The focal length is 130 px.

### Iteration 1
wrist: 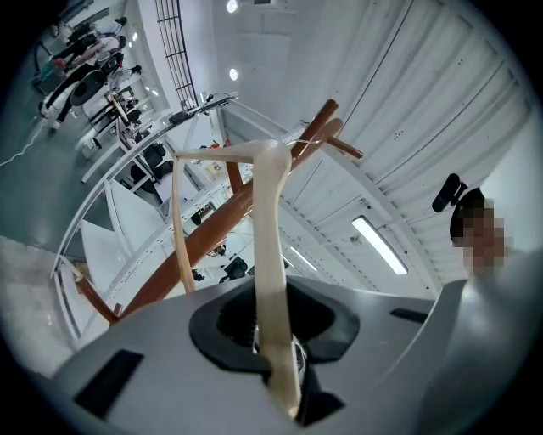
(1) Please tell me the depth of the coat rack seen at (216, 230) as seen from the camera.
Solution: Approx. 0.140 m.
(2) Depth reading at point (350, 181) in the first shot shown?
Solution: Approx. 1.302 m.
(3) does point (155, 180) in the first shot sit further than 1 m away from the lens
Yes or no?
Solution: Yes.

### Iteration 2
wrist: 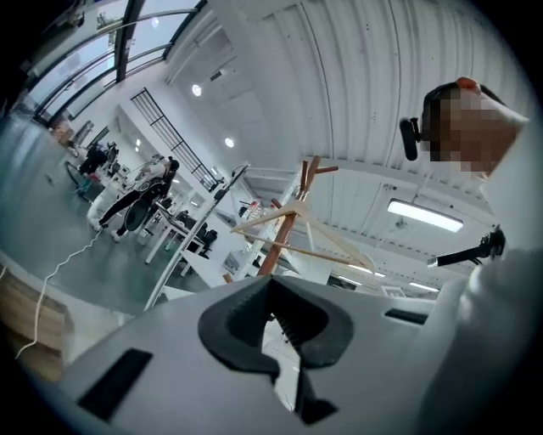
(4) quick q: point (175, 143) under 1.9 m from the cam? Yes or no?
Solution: No.
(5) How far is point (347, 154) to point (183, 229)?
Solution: Approx. 2.586 m.
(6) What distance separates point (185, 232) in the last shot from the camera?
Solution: Approx. 1.781 m.
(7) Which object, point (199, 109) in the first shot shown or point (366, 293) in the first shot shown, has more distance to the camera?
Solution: Point (199, 109) in the first shot shown.
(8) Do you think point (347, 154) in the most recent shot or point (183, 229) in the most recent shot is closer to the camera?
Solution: Point (347, 154) in the most recent shot.
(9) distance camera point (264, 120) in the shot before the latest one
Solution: Approx. 0.614 m.
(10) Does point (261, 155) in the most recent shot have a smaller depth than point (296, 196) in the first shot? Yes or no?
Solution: Yes.
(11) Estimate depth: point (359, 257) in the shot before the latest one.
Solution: Approx. 2.414 m.
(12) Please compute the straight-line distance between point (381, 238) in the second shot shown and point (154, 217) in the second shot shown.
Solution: Approx. 4.912 m.
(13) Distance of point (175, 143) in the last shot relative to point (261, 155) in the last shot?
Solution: Approx. 4.101 m.
